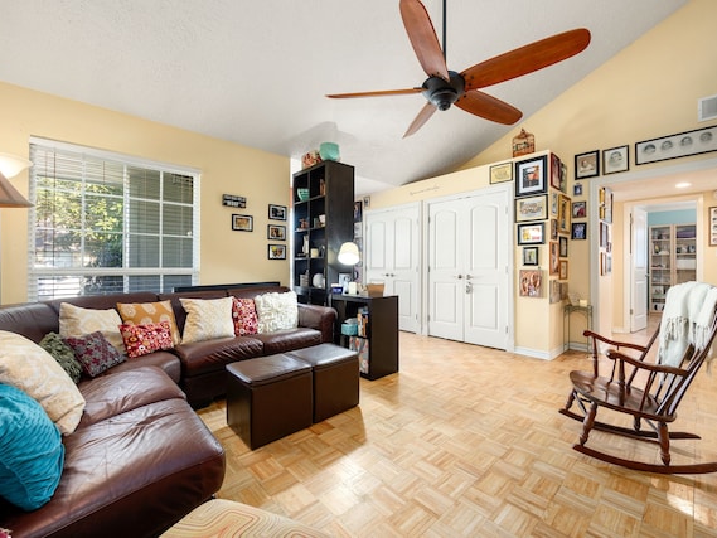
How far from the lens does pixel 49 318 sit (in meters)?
2.35

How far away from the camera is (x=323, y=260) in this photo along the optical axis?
4.05 meters

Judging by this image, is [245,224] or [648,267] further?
[648,267]

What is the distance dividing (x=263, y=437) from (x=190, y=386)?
83cm

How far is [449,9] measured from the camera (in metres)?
2.76

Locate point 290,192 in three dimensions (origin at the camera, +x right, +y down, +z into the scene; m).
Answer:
(-0.94, -1.08, 4.45)

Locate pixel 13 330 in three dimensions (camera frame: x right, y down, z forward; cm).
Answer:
(-213, 38, 206)

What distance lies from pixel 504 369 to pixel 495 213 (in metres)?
2.01

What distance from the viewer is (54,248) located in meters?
2.98

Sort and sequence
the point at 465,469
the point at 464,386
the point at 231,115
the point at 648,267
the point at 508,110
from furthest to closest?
the point at 648,267 → the point at 231,115 → the point at 464,386 → the point at 508,110 → the point at 465,469

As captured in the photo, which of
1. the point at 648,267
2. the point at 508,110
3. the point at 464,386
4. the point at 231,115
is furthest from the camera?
the point at 648,267

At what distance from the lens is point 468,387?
2850mm

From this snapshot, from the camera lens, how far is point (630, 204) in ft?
15.9

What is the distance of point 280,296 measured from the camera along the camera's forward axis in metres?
3.41

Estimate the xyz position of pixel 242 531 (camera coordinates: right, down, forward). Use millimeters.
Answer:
(-307, 699, 858)

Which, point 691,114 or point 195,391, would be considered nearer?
point 195,391

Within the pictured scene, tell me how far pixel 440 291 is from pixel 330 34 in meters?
3.46

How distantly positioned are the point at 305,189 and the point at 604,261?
4148 mm

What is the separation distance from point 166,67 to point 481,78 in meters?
2.63

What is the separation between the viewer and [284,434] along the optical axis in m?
2.09

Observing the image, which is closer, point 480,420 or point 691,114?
point 480,420

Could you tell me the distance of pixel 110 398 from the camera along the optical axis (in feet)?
5.53

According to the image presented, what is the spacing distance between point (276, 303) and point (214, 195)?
4.99 ft
